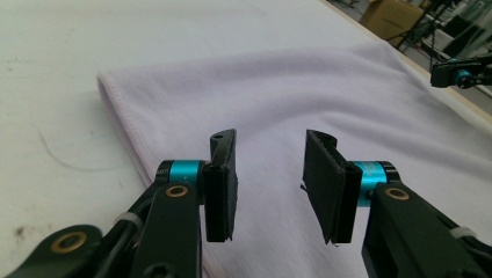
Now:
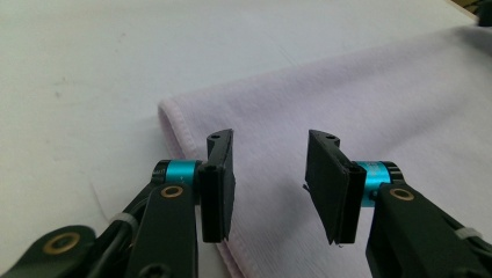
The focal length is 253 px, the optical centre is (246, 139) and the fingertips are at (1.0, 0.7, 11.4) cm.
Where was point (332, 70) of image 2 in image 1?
[247, 63]
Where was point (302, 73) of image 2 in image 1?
[221, 63]
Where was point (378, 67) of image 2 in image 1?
[287, 64]
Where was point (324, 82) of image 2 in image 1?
[238, 73]
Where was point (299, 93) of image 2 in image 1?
[217, 78]
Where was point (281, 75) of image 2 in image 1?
[202, 63]
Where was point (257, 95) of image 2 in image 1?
[179, 76]
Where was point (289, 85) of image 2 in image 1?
[208, 71]
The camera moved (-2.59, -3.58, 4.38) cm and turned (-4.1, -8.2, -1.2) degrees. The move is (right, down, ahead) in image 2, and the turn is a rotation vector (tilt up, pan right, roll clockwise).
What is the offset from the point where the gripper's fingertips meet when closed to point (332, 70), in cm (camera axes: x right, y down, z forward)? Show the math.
In image 1: (247, 63)
Lens distortion: small
Without the rotation = (247, 63) rotated by (4.1, 8.2, 1.2) degrees = (286, 42)
Parallax in x = 286 − 332 = -46 px
Pixels from centre = 286 − 246 = 40 px
Depth = (focal length × move right − pixels from centre × move ahead) / parallax = (253 × (-2.59) − 40 × 4.38) / (-46) = (-655.27 − 175.2) / (-46) = -830.47 / (-46) = 18.1 cm
Right of the camera = (x − centre x) × depth / focal length = (332 − 246) × 18.1 / 253 = 6.2 cm
Down from the camera = (y − centre y) × depth / focal length = (70 − 139) × 18.1 / 253 = -4.9 cm
Offset = (right, down, depth) − fingertips = (6.2, -4.9, 18.1) − (1.0, 0.7, 11.4) = (5.2, -5.6, 6.7) cm
Would closing now pinch that exact spot? no
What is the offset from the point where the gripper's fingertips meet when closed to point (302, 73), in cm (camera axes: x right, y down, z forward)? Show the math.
In image 1: (221, 63)
Lens distortion: small
Without the rotation = (221, 63) rotated by (4.1, 8.2, 1.2) degrees = (259, 43)
Parallax in x = 259 − 302 = -43 px
Pixels from centre = 259 − 246 = 13 px
Depth = (focal length × move right − pixels from centre × move ahead) / parallax = (253 × (-2.59) − 13 × 4.38) / (-43) = (-655.27 − 56.94) / (-43) = -712.21 / (-43) = 16.6 cm
Right of the camera = (x − centre x) × depth / focal length = (302 − 246) × 16.6 / 253 = 3.7 cm
Down from the camera = (y − centre y) × depth / focal length = (73 − 139) × 16.6 / 253 = -4.3 cm
Offset = (right, down, depth) − fingertips = (3.7, -4.3, 16.6) − (1.0, 0.7, 11.4) = (2.7, -5.0, 5.2) cm
Would closing now pinch that exact spot? no
